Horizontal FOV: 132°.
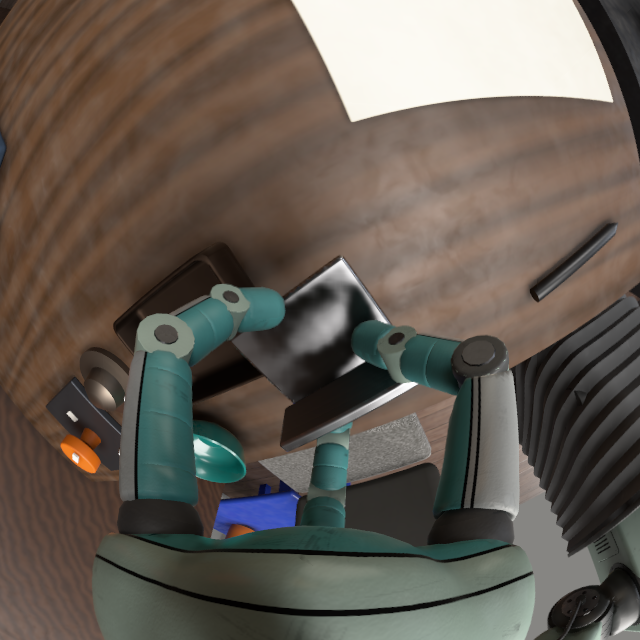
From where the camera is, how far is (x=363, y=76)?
146 mm

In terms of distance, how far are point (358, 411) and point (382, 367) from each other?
2.1cm

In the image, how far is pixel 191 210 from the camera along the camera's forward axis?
0.201m

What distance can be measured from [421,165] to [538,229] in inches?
5.21

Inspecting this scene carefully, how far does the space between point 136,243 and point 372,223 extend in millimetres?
212

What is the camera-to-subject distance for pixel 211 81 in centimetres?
14.9

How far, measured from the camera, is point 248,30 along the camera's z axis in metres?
0.127

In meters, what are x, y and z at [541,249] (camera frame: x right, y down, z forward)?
(0.214, -0.068, 0.203)

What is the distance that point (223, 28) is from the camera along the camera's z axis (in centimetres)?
12.4

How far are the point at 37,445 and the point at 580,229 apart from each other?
1140mm

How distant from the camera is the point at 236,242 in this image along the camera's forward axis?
0.703 ft

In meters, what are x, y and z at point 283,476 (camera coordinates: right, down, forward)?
(-0.122, 0.524, 0.825)

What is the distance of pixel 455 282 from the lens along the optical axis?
22.5 cm

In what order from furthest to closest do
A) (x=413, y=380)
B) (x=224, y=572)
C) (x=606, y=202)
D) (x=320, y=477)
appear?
1. (x=606, y=202)
2. (x=320, y=477)
3. (x=413, y=380)
4. (x=224, y=572)

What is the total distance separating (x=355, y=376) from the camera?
0.127 m

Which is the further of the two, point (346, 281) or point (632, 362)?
point (632, 362)

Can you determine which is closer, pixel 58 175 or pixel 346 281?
pixel 346 281

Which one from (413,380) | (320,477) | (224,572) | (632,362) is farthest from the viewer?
(632,362)

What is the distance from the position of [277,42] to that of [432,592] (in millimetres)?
271

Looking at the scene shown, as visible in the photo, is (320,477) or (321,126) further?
(321,126)

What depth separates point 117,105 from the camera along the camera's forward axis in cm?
14.8

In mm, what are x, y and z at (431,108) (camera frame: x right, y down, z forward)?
(85, -162, 157)

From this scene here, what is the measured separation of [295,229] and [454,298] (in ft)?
0.499
